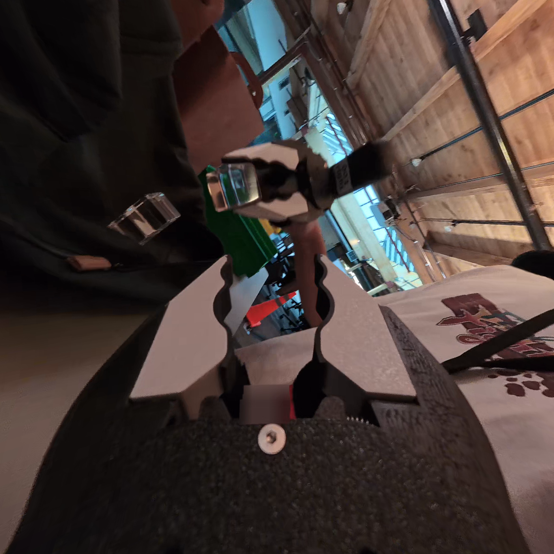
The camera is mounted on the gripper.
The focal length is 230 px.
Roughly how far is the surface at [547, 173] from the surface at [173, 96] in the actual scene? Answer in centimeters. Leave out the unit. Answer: 307.0
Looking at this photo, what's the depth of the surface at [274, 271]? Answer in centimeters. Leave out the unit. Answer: 152.1
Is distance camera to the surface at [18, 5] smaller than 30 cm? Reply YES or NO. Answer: YES.
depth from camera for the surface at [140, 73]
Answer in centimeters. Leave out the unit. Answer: 25.4
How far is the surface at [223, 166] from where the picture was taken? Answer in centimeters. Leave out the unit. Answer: 21.6
